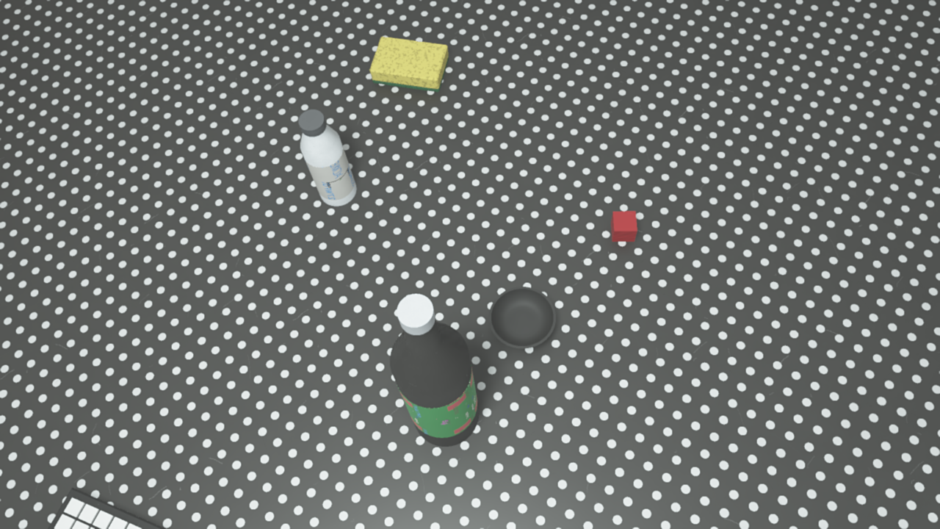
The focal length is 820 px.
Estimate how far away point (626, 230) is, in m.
1.007
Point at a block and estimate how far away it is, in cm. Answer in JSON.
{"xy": [623, 226], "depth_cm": 101.0}
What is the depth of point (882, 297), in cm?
97.8
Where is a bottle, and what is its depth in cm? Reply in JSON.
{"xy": [326, 159], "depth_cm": 98.6}
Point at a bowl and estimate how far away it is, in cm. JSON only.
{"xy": [522, 317], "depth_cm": 99.0}
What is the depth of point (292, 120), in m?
1.147
